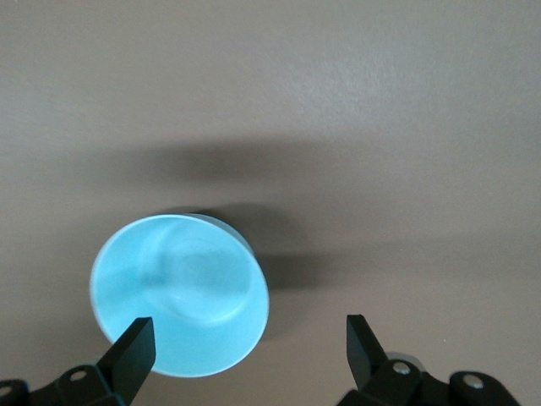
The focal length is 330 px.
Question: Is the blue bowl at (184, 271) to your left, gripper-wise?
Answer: Yes.

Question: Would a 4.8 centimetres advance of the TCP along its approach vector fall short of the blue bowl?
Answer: Yes.

